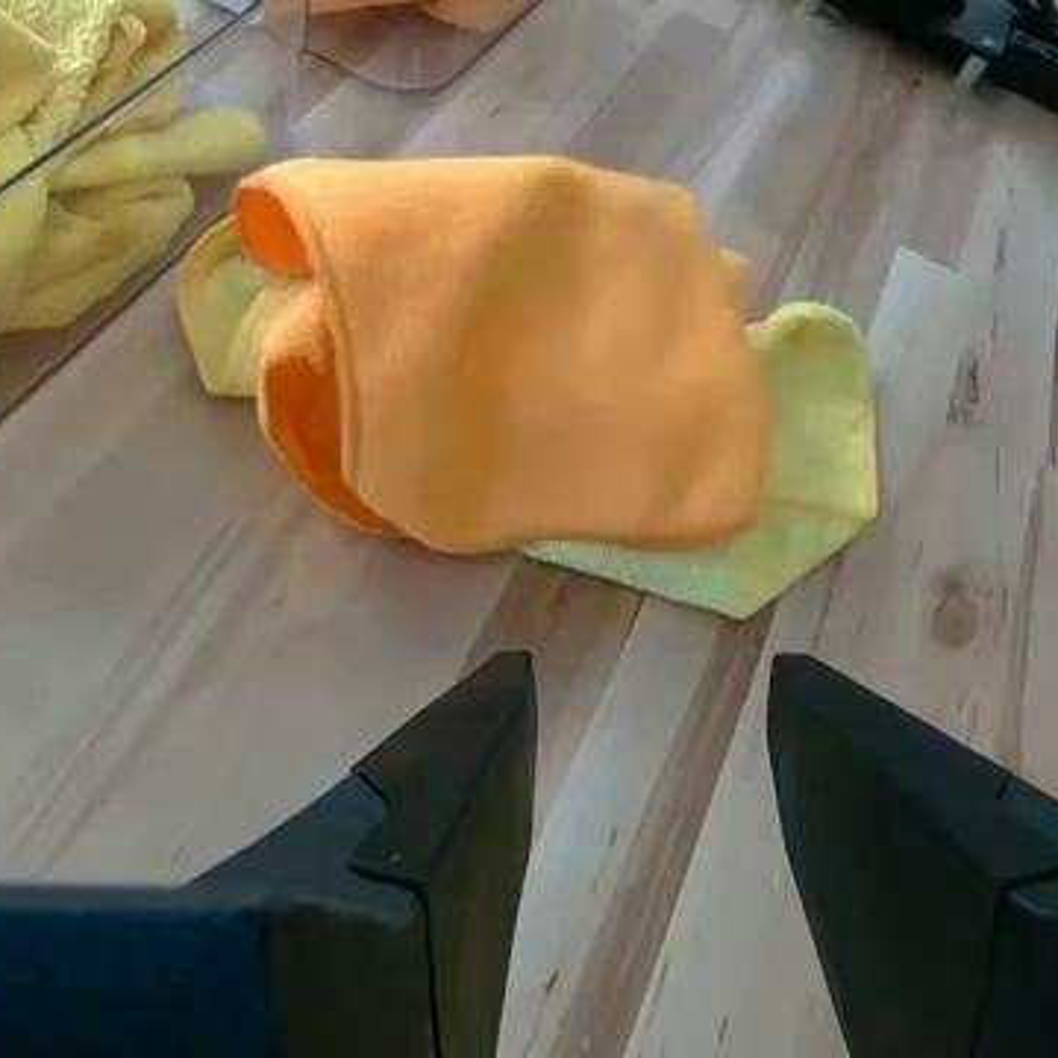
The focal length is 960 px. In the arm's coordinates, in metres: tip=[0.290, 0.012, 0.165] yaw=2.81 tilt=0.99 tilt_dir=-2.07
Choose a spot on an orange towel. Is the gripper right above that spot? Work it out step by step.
Orange towel: pixel (509, 351)
Where the gripper would land: (457, 992)
Error right in the image ≈ -0.006 m, ignoring height (the point only appears right of the landing spot because of the viewpoint)
Error up in the image ≈ 0.164 m
Image right, in the arm's axes = (cos(yaw), sin(yaw)) = (cos(2.81), sin(2.81)) = (-0.946, 0.326)
Image up, in the arm's axes = (-sin(yaw), cos(yaw)) = (-0.326, -0.946)
Move = error right × image right + error up × image up = -0.006 × (-0.946, 0.326) + 0.164 × (-0.326, -0.946) = (-0.048, -0.157) m
New position = tip + move = (0.290, 0.012) + (-0.048, -0.157) = (0.242, -0.145) m
Length of the move = √((-0.048)² + (-0.157)²) = 0.164 m
Lined up (within 0.02 m)? 0.164 ≥ 0.02, so no
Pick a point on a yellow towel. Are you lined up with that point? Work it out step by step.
Yellow towel: pixel (821, 421)
Where the gripper would land: (457, 992)
Error right in the image ≈ 0.132 m
Error up in the image ≈ 0.216 m
Image right, in the arm's axes = (cos(yaw), sin(yaw)) = (cos(2.81), sin(2.81)) = (-0.946, 0.326)
Image up, in the arm's axes = (-sin(yaw), cos(yaw)) = (-0.326, -0.946)
Move = error right × image right + error up × image up = 0.132 × (-0.946, 0.326) + 0.216 × (-0.326, -0.946) = (-0.195, -0.161) m
New position = tip + move = (0.290, 0.012) + (-0.195, -0.161) = (0.095, -0.149) m
Length of the move = √((-0.195)² + (-0.161)²) = 0.253 m
Lined up (within 0.02 m)? 0.253 ≥ 0.02, so no
